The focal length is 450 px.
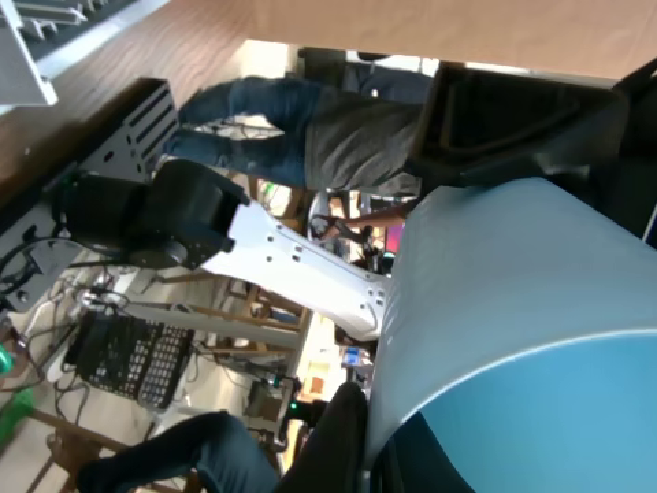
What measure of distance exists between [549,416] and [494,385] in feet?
0.050

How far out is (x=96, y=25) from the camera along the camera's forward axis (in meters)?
0.401

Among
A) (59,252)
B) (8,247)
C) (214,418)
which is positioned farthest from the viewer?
(214,418)

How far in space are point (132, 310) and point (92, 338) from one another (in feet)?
0.563

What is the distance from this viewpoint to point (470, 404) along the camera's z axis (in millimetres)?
115

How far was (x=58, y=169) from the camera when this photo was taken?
0.405 metres

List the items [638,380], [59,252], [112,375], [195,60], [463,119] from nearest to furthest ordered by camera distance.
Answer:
[638,380], [463,119], [59,252], [195,60], [112,375]

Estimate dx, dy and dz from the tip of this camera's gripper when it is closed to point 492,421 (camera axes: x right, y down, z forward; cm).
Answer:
(3.6, 1.2, 1.9)

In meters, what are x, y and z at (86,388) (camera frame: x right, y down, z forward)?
(-0.950, 0.560, 1.827)

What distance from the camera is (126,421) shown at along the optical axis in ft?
6.966

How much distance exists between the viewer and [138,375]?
5.946ft

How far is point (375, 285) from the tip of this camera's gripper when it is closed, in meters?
0.363

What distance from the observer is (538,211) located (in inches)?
3.51

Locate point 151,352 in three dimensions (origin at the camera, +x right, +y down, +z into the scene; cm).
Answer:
(-71.1, 42.9, 185.5)

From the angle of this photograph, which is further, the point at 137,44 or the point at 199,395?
the point at 199,395

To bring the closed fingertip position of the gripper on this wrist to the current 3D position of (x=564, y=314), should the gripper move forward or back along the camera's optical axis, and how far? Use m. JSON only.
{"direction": "back", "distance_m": 0.036}

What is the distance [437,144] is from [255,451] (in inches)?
56.16

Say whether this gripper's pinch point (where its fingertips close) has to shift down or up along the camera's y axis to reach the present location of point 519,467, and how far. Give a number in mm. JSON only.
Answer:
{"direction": "down", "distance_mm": 22}

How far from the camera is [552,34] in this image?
2.367ft

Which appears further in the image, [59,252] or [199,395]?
[199,395]

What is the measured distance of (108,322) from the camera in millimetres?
1792

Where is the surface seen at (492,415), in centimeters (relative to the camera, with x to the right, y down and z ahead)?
(4.3, 4.5, 11.4)

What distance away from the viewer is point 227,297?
268.5 centimetres

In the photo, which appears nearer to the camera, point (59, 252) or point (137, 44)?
point (59, 252)

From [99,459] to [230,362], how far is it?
135.3cm

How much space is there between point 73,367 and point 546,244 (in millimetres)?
1959

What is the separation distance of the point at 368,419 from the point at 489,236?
0.136ft
